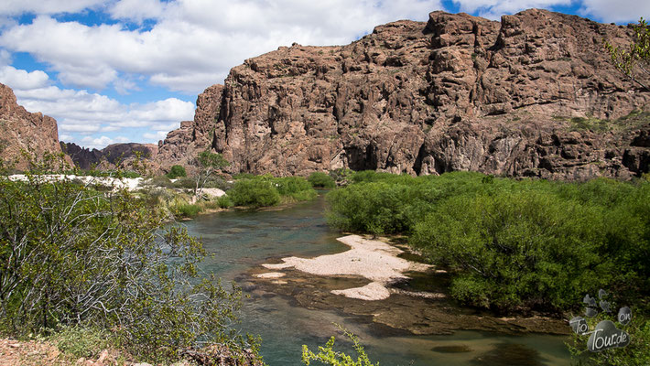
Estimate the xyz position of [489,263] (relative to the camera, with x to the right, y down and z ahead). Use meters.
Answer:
(6.78, 3.34, 17.16)

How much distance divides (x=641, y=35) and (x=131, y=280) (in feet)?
43.0

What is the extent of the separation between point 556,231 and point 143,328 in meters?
15.9

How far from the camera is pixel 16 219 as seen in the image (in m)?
8.93

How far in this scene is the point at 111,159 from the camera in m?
11.1

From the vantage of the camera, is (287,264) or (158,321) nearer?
(158,321)

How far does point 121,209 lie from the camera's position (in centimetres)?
969

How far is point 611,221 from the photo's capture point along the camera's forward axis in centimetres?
1806

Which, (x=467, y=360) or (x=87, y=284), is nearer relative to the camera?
(x=87, y=284)

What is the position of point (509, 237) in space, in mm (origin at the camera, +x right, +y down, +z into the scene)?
(7581, 2238, 17094)

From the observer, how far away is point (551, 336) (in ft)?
49.7

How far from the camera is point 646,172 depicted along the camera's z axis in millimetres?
79375

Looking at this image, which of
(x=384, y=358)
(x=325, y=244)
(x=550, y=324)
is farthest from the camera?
(x=325, y=244)

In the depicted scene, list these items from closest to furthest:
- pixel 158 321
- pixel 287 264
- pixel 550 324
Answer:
1. pixel 158 321
2. pixel 550 324
3. pixel 287 264

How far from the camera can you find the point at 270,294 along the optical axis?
2019cm

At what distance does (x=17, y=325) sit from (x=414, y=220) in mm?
28065

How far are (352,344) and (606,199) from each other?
2401 centimetres

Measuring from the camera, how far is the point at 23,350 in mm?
7672

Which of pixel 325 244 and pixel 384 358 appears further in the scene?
pixel 325 244

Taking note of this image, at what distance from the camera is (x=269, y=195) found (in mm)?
61188

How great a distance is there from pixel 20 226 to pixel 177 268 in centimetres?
341

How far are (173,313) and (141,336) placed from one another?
2.66 ft

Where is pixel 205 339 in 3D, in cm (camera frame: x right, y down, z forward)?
(-315, 414, 1097)
